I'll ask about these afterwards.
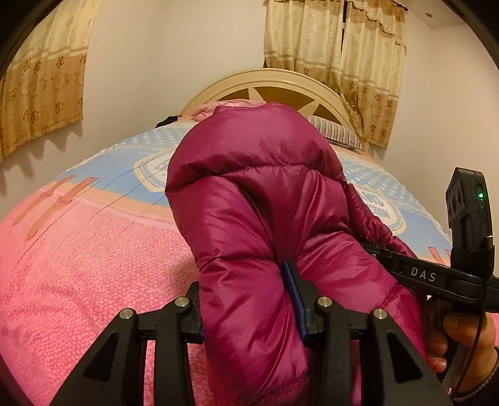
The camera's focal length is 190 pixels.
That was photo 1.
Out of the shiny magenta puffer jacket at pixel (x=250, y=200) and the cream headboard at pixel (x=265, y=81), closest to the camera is the shiny magenta puffer jacket.
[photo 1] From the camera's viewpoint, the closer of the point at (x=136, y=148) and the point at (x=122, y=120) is the point at (x=136, y=148).
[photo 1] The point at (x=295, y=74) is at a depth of 1.360 meters.
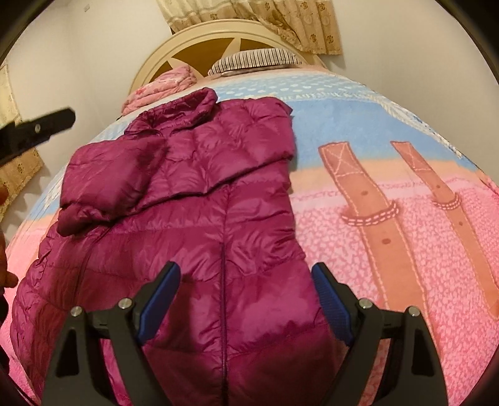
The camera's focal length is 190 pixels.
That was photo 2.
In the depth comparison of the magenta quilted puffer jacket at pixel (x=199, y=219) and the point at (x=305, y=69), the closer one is the magenta quilted puffer jacket at pixel (x=199, y=219).
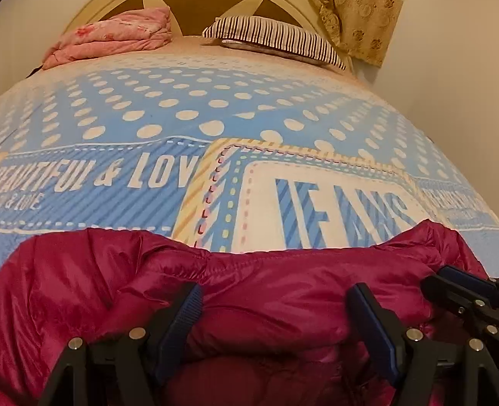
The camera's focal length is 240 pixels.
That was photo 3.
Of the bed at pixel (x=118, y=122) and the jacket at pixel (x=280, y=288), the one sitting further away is the bed.
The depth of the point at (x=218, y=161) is 0.227 meters.
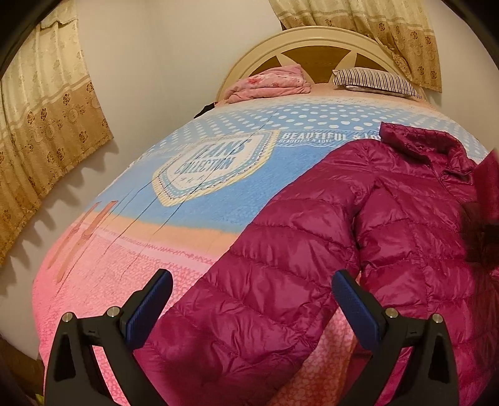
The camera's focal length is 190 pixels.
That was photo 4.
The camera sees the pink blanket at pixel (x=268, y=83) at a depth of 1.006 meters.
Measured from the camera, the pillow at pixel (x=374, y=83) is 0.826 meters away.
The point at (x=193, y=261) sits 0.233 meters from the camera.
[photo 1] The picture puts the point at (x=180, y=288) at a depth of 0.211 meters.
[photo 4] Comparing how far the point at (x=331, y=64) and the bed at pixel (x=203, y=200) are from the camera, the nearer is the bed at pixel (x=203, y=200).
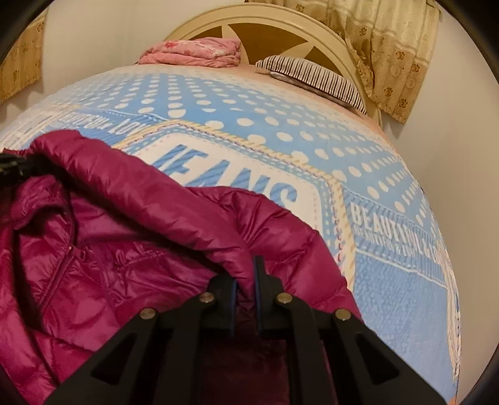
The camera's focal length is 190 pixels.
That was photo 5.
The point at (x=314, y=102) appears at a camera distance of 0.615 meters.
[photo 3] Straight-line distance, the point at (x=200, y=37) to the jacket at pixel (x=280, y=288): 1.264 meters.
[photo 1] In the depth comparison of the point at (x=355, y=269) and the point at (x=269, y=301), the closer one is the point at (x=269, y=301).
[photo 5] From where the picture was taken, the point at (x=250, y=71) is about 0.868 meters away.
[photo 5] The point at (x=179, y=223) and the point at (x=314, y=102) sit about 0.739 meters from each other.
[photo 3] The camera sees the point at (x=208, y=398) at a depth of 0.073 meters.
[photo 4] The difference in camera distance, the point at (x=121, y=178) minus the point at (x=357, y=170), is 0.309 meters.
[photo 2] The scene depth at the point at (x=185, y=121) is 0.366 meters.
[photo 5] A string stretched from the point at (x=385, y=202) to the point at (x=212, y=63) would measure 0.992 meters.
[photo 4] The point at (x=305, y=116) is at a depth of 0.594 meters.
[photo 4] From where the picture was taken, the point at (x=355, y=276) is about 0.164 meters away.
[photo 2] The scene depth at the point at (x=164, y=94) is 1.040 meters.
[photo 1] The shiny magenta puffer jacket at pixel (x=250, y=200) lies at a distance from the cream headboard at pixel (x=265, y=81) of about 1.791 meters.
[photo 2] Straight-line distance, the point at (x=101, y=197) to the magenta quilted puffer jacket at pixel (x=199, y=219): 0.124 meters.
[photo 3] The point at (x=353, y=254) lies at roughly 0.128 meters from the camera.
